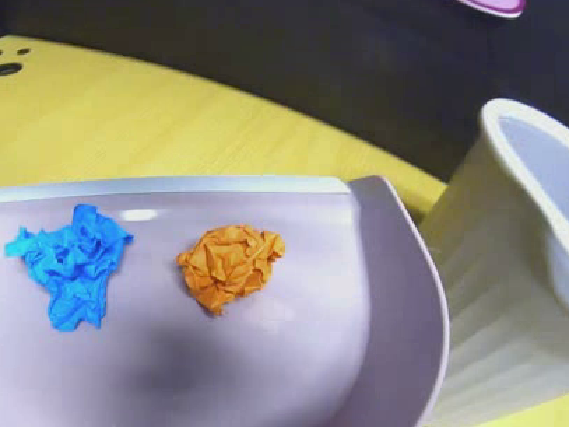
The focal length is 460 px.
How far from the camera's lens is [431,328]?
13.7 centimetres

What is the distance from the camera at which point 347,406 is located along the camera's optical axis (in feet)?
0.447

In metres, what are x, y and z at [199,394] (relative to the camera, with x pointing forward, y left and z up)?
(0.131, 0.026, -0.066)

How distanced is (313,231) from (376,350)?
2.24 inches

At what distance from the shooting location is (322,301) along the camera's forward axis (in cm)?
16.1

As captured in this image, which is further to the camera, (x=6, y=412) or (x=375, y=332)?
(x=375, y=332)

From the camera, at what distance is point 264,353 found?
14.5 cm

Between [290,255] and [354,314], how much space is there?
0.113 feet

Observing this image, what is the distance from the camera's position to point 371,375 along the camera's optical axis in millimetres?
142

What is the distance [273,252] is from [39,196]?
0.307 ft

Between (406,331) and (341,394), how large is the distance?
3.3cm

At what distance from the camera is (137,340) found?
0.453ft

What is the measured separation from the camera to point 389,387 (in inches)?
5.22

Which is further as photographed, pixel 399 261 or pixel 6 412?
pixel 399 261

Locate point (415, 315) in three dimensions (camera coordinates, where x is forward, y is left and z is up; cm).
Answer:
(14.5, -4.6, -3.6)

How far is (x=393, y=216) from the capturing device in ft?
0.564

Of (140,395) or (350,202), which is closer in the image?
(140,395)
